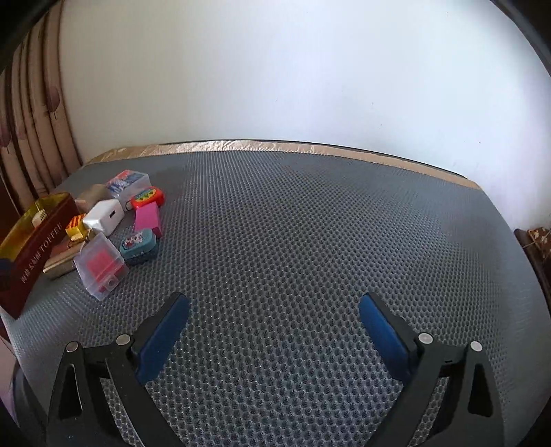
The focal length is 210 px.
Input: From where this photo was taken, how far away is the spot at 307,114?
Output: 39.6 cm
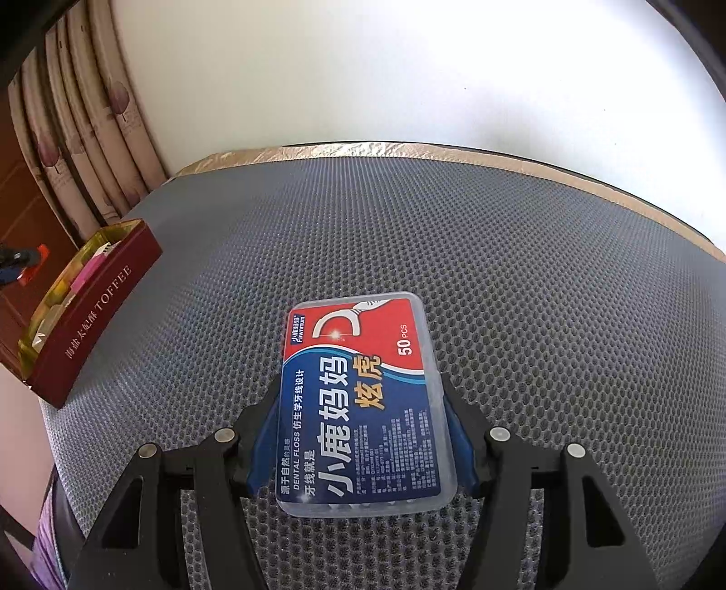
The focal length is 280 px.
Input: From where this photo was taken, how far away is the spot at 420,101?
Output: 34.5 cm
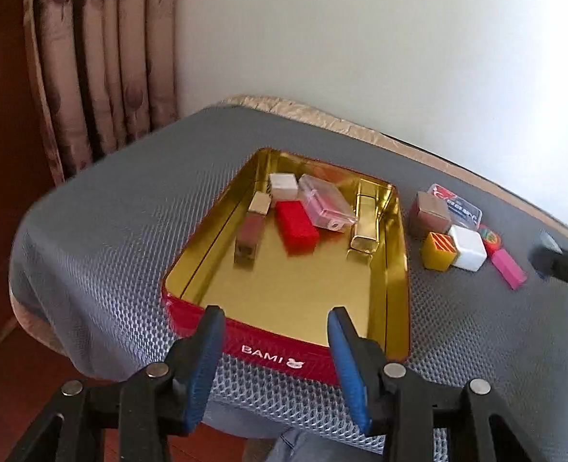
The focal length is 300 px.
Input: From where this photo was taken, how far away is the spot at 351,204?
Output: 36.1 cm
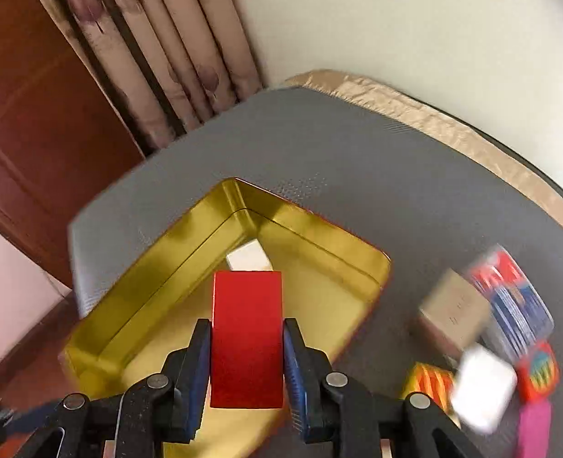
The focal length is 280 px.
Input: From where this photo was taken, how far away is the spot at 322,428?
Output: 6.1 cm
